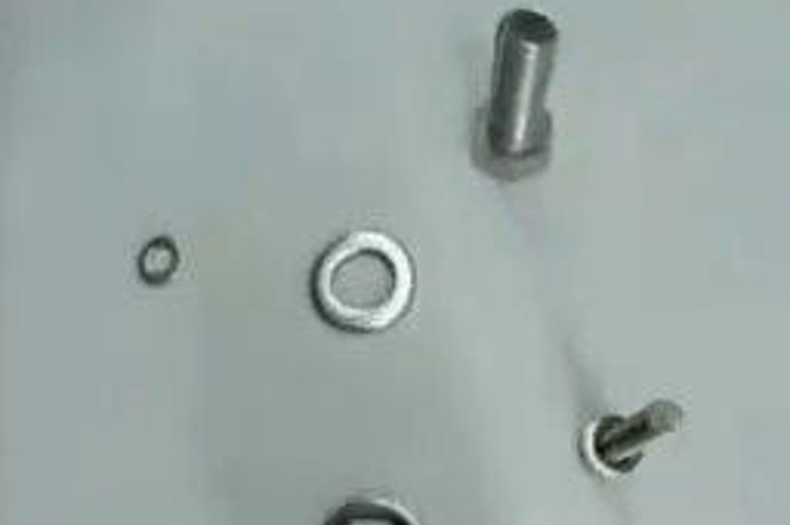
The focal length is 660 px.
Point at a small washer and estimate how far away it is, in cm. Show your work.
Location: (365, 245)
Edge pixels: (313, 281), (411, 281)
Span in pixels = 411 - 313 = 98 px
Physical span ≈ 3.4 cm
Distance from the camera = focal length * physical span / span in pixels = 660 * 3.4 / 98 = 22.9 cm
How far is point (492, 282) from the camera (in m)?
0.221
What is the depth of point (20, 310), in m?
0.214
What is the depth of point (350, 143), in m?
0.238
